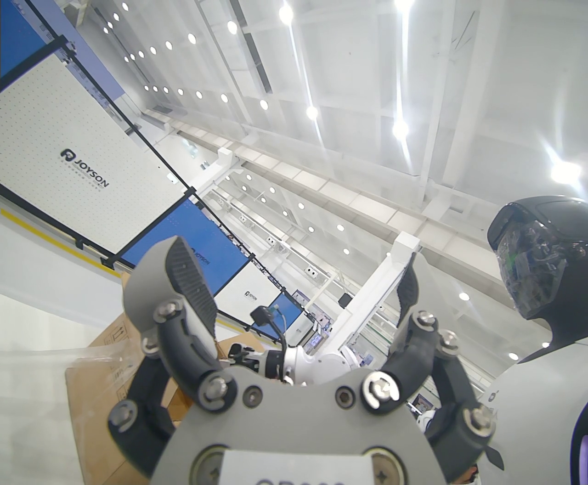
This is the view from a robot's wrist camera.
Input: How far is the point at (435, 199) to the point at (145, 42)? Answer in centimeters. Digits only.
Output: 1595.5
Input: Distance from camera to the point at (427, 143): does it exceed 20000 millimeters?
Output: No
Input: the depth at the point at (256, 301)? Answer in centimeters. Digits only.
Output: 438.8
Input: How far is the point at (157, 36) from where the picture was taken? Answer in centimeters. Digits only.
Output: 1000.8
